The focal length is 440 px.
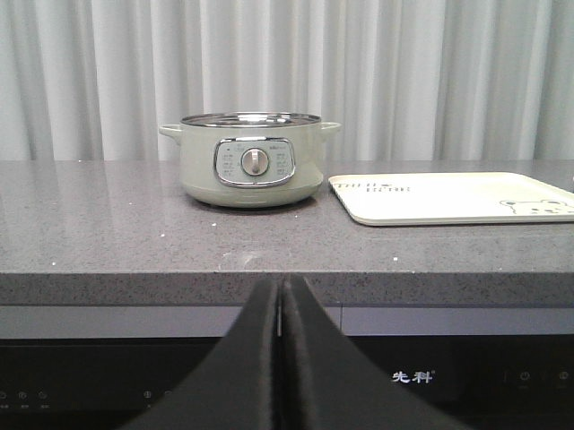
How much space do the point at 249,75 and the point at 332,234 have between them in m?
0.618

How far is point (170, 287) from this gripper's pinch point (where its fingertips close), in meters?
0.401

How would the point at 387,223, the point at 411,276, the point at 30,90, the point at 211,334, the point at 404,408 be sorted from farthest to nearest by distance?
1. the point at 30,90
2. the point at 387,223
3. the point at 211,334
4. the point at 411,276
5. the point at 404,408

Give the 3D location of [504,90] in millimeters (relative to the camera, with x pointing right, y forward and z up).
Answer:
(551, 1086, 258)

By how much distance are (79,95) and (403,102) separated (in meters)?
0.808

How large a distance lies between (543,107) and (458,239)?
72.7 cm

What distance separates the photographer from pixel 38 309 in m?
0.505

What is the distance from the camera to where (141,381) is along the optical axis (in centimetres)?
53.6

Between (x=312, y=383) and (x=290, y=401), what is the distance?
0.025m

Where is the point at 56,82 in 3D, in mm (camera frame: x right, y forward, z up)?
(-539, 1095, 278)

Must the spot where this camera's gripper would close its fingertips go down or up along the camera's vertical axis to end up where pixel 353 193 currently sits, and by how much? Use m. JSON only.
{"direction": "up", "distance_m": 0.034}

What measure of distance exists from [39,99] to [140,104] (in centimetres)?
24.9

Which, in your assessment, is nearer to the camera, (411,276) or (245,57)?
(411,276)

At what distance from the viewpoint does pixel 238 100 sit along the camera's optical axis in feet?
3.665

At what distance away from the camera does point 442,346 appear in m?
0.526

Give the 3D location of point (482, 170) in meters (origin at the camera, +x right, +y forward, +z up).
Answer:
(0.454, 0.987, 0.057)

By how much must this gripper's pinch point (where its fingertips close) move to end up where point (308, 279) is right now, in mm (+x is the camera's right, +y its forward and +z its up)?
(35, 372, -62)

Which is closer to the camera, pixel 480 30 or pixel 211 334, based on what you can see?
pixel 211 334

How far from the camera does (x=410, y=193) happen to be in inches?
30.54

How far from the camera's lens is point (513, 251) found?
540 mm

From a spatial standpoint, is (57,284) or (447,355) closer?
(57,284)

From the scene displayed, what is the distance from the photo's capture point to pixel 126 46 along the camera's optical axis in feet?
3.578

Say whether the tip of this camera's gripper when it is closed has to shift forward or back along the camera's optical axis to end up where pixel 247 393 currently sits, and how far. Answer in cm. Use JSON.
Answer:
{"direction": "back", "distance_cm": 5.3}

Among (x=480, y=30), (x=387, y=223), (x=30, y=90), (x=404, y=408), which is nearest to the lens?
(x=404, y=408)

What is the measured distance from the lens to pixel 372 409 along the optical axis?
0.062 meters

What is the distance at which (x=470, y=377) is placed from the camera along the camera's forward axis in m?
0.538

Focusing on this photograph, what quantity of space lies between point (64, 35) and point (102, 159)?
30.8 centimetres
